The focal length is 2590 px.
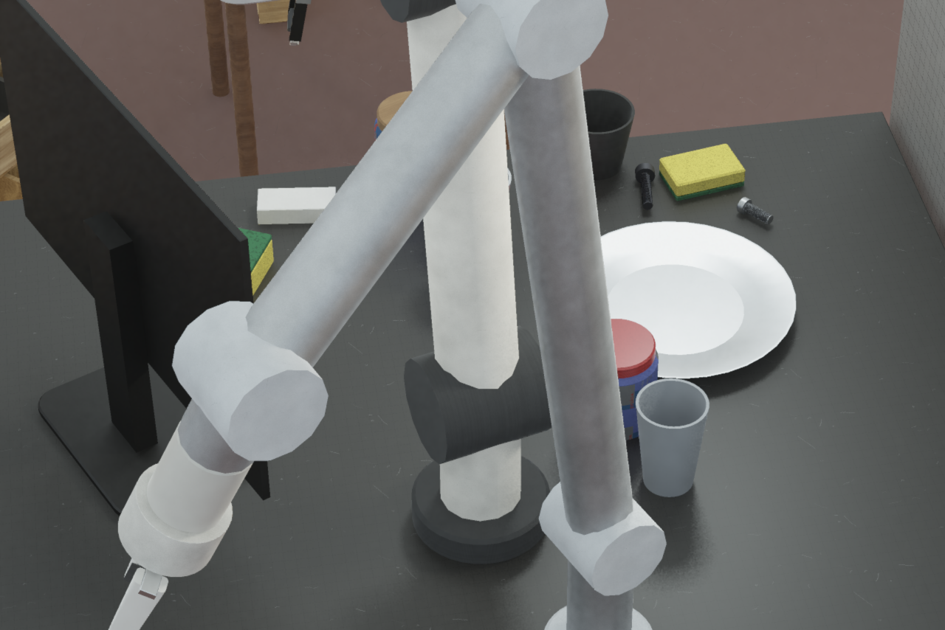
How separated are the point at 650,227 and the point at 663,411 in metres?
0.36

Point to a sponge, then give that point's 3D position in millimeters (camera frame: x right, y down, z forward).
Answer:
(701, 172), at (263, -164, 2976)

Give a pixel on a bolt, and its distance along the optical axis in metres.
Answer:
(754,210), 2.939 metres

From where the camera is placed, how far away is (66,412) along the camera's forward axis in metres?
2.71

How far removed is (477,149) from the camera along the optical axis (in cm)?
228.9

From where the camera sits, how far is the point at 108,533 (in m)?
2.58

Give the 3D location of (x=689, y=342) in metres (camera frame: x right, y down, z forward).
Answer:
(0.233, 0.030, 2.785)

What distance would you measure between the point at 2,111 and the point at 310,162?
502mm

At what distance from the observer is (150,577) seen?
1.95m

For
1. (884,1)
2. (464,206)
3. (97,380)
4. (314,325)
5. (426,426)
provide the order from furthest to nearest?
(884,1), (97,380), (426,426), (464,206), (314,325)

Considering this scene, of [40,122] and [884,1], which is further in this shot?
[884,1]

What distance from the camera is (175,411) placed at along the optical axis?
8.871 feet

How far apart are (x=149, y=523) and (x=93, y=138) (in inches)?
25.72

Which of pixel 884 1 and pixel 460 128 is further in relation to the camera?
pixel 884 1

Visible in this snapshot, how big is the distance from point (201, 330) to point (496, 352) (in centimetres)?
61.1

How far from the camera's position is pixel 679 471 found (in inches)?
101.90

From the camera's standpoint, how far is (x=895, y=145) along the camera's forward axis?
10.005ft

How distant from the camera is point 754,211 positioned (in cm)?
293.8

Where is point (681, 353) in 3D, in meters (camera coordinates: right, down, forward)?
(0.224, 0.041, 2.772)
